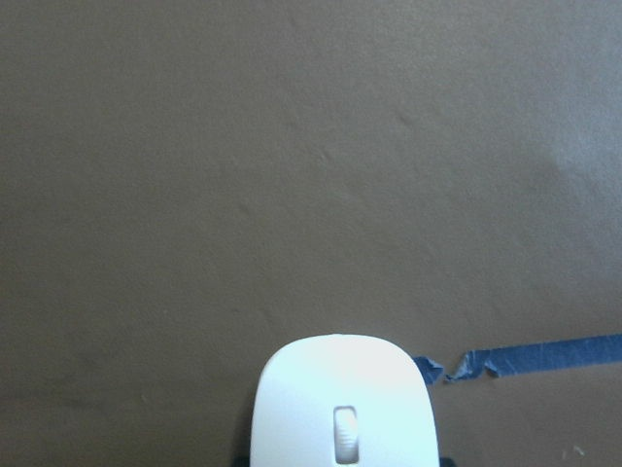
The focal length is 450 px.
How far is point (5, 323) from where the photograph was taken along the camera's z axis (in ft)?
0.497

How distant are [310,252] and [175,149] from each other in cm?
6.1

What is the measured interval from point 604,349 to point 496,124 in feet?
0.300

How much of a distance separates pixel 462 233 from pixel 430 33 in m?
0.077

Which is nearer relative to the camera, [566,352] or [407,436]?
[407,436]

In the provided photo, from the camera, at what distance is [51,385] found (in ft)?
0.494

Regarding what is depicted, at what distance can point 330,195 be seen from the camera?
0.535ft

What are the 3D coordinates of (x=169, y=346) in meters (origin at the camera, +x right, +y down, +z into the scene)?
(-0.048, 0.038, 0.154)

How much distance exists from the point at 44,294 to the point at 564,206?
18.8cm

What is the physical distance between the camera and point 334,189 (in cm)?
16.3

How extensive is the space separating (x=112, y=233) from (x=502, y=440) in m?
0.154

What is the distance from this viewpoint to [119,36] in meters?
0.164

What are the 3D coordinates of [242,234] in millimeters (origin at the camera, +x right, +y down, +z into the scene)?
(-24, 0, 160)

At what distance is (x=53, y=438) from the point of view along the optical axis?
0.488 feet

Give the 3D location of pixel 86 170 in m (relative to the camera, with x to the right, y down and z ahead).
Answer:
(-0.079, -0.023, 0.158)

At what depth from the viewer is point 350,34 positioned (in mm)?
170

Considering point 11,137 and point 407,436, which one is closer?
point 407,436

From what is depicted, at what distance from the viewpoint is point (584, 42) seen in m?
0.175

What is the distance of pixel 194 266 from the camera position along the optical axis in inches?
6.20
